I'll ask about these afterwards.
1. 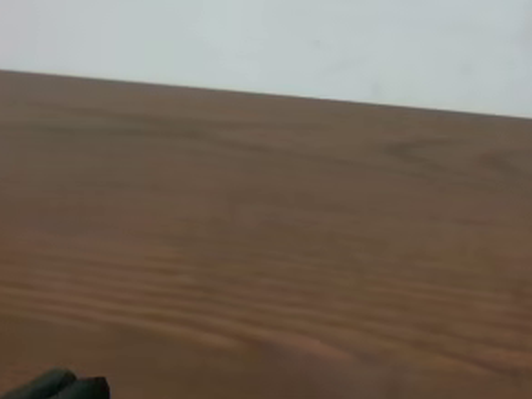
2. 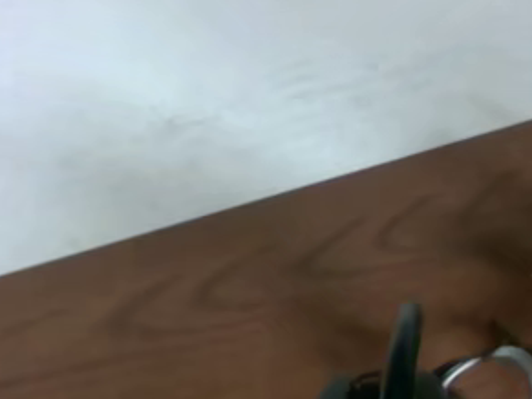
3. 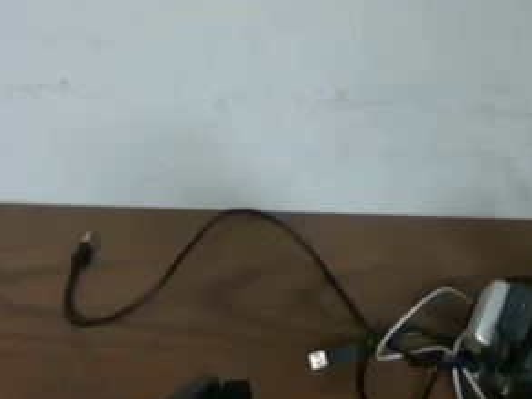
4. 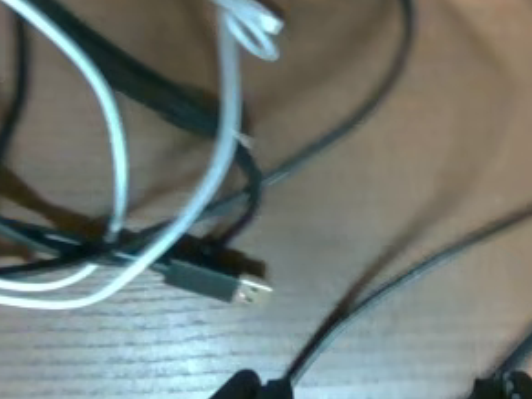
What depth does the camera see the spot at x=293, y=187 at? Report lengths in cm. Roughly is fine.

Roughly 24 cm.

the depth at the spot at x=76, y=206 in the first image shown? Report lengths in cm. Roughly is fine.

Maybe 47 cm.

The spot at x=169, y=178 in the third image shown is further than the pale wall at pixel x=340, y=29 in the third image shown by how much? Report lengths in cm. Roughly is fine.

Just about 13 cm.

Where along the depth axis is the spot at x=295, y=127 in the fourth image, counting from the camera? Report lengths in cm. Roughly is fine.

I'd estimate 24 cm.

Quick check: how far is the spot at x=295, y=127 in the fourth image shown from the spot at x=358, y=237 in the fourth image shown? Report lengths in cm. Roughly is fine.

Around 5 cm.

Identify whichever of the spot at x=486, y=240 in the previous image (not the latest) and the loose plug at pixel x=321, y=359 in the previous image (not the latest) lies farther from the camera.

Farther: the spot at x=486, y=240 in the previous image (not the latest)

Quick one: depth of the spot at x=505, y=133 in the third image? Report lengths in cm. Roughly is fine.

It's roughly 52 cm from the lens.

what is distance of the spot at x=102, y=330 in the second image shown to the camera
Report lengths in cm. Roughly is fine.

The camera is 64 cm from the spot at x=102, y=330 in the second image shown.

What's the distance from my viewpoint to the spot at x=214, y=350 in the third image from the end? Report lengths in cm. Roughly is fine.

61 cm.

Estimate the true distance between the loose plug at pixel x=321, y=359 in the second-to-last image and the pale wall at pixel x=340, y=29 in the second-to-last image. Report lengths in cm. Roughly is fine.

27 cm

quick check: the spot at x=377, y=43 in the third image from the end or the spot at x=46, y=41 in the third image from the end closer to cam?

Going with the spot at x=46, y=41 in the third image from the end.

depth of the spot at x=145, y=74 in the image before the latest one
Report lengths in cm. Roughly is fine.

Approximately 51 cm.

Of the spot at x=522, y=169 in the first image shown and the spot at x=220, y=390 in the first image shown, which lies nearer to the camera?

It's the spot at x=220, y=390 in the first image shown.

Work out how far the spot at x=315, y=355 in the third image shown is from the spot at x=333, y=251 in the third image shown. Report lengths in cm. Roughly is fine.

About 12 cm, straight-line.

